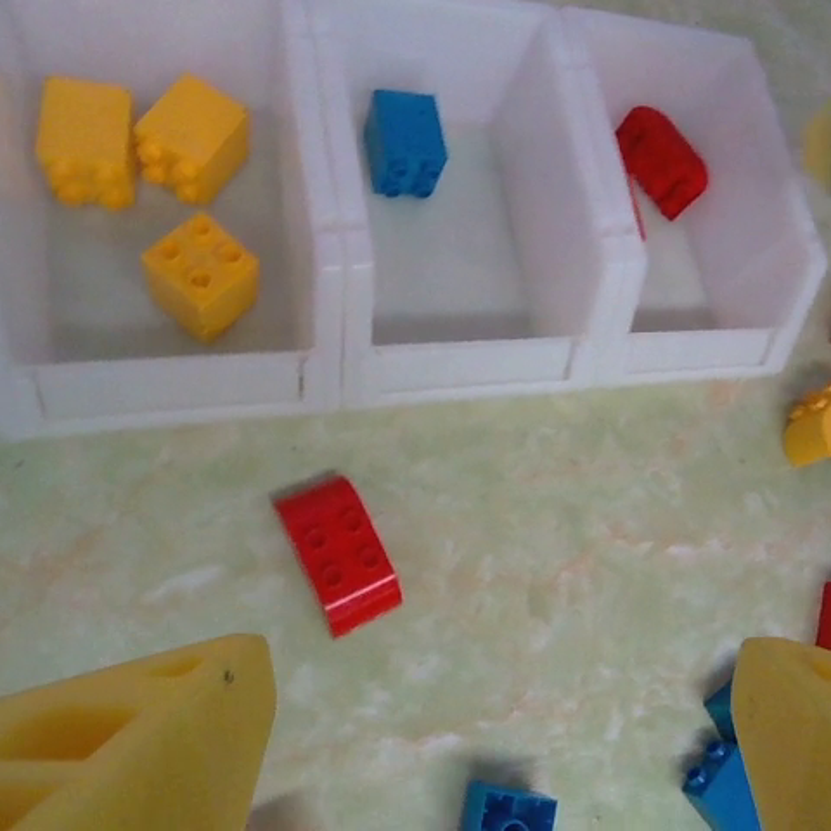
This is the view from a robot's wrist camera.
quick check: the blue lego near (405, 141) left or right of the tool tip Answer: Left.
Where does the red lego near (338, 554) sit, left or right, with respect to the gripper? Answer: Left.
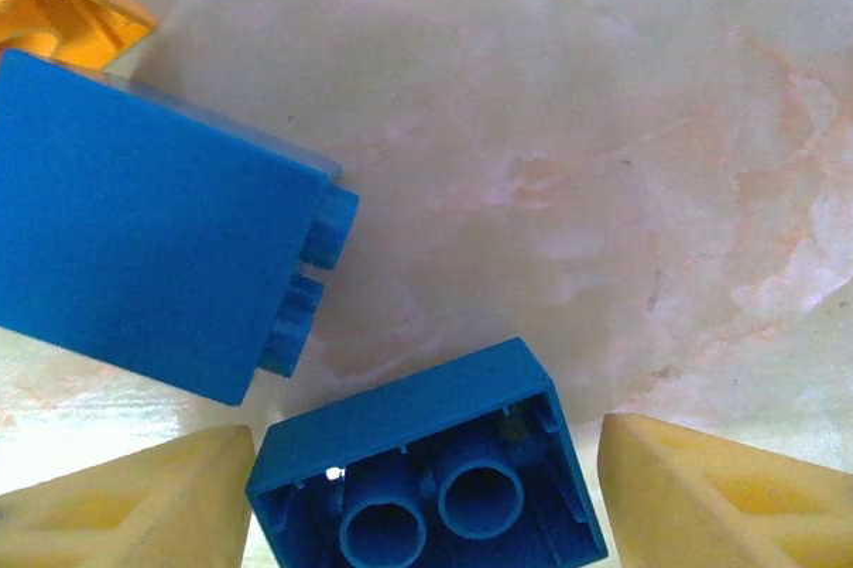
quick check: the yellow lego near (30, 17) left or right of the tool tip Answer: Left.
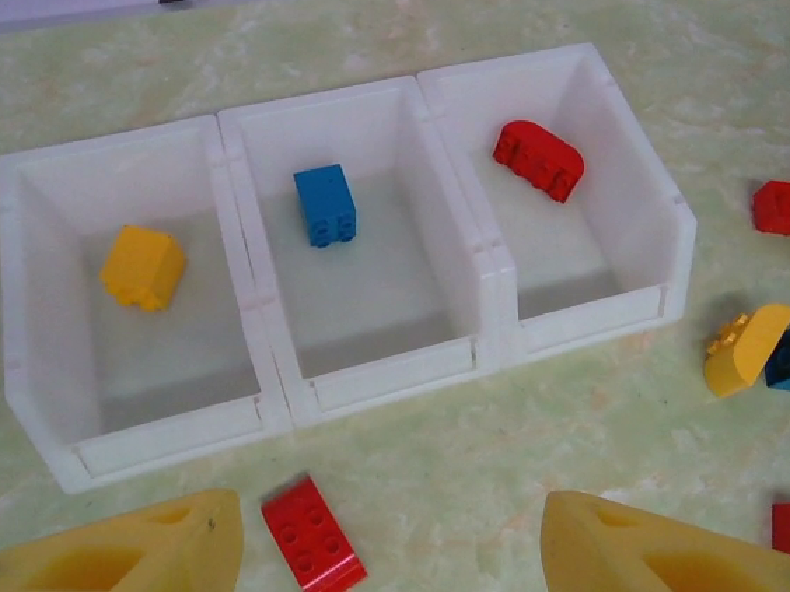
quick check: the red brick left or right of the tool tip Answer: Left.
